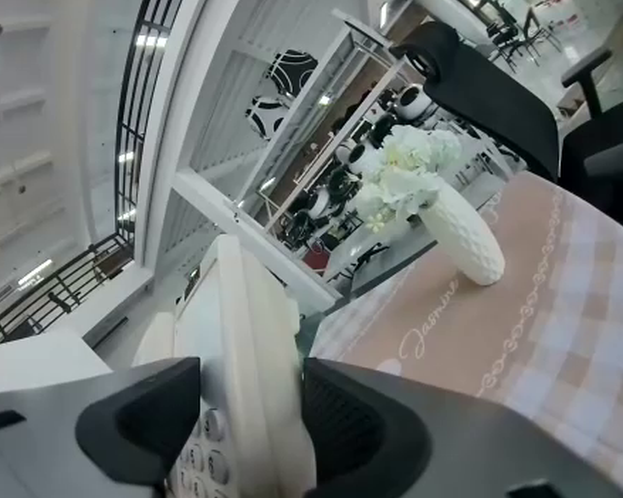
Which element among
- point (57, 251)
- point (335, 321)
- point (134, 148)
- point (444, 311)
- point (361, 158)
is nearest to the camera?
point (444, 311)

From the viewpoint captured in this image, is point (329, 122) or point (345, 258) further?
point (329, 122)

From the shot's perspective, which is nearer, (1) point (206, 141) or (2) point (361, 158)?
(2) point (361, 158)

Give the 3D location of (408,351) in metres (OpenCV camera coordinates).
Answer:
(0.179, 0.177, 0.363)

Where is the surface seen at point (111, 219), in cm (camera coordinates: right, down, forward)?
(-596.1, -99.2, 464.6)

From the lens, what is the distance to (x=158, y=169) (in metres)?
1.98

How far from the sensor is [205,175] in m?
3.01

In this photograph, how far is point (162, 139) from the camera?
1.75 metres

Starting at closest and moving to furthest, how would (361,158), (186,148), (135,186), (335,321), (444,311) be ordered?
(444,311) → (335,321) → (361,158) → (186,148) → (135,186)

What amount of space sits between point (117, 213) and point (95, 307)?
1.86 m

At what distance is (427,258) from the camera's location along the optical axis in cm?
50.3

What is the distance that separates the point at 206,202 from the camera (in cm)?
206.9

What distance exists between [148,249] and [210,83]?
285.0cm

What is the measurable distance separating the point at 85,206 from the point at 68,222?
6.531ft

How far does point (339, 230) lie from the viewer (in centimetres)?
310.3

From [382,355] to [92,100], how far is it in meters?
6.08

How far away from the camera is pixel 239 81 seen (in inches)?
85.25

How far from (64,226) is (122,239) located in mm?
3366

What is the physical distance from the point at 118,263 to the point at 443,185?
16.122ft

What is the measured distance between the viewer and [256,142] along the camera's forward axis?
4.06m

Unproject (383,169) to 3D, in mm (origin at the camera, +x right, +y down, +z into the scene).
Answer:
(88, -93, 253)

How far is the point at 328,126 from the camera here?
573.7cm
